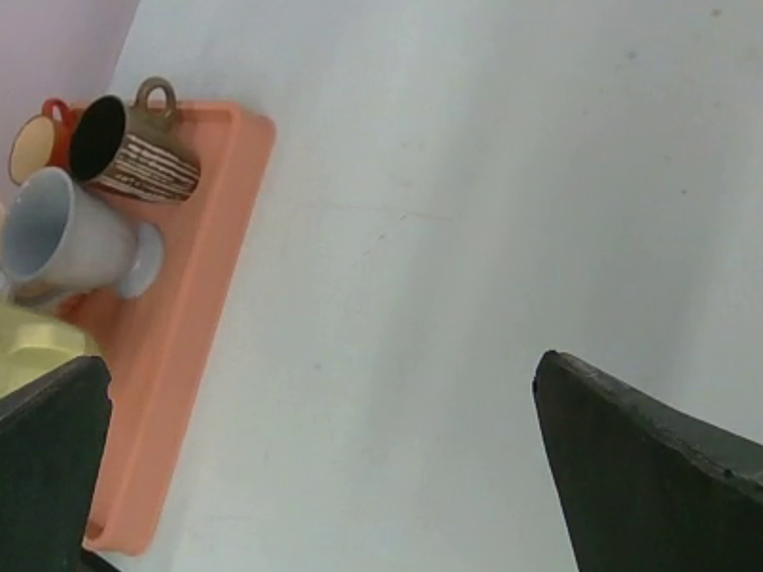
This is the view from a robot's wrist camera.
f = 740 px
<question>Would you disagree or agree with calling it a mistake to say the dark mug seen at (125, 150) is left of the gripper from the camera's view?</question>
<answer>disagree</answer>
<question>Viewing the camera frame through a mirror by mistake, on which side of the gripper would the dark mug seen at (125, 150) seem to be, left or right?</question>
<answer>right</answer>
<question>If you read the photo like a line of English text, does the orange tray seen at (156, 336) come after or before the middle?</question>
<answer>before</answer>
